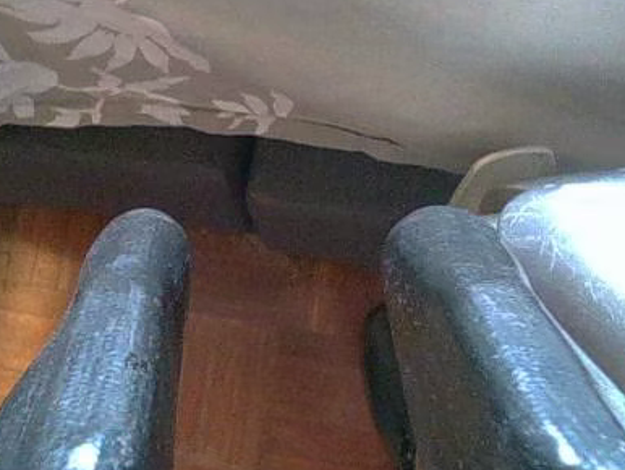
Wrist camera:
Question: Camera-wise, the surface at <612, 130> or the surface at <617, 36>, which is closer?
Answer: the surface at <617, 36>

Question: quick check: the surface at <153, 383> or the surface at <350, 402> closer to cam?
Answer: the surface at <153, 383>

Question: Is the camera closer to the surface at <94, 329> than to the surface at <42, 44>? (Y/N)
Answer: Y

